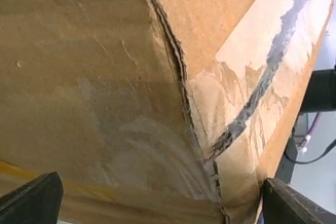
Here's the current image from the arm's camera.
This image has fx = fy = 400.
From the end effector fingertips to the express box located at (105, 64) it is 58 mm.
